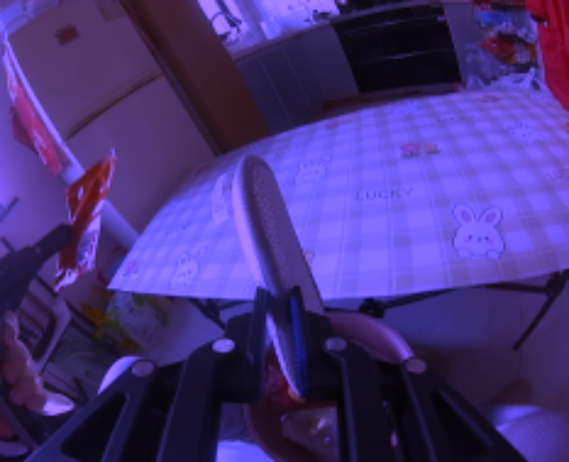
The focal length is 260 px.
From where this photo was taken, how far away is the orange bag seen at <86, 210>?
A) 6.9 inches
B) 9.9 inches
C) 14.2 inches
A
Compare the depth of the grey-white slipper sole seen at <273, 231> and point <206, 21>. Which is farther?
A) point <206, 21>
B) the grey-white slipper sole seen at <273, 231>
A
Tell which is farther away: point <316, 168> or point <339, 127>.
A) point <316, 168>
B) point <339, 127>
B
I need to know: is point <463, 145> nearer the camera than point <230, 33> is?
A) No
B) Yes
B
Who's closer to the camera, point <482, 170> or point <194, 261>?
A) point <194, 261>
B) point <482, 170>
B
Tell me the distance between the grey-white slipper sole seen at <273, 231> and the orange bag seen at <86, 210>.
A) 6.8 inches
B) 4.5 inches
A
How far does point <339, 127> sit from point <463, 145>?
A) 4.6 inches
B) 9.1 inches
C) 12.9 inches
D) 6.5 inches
C
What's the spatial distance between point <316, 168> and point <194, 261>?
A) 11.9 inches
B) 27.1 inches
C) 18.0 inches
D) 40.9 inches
A
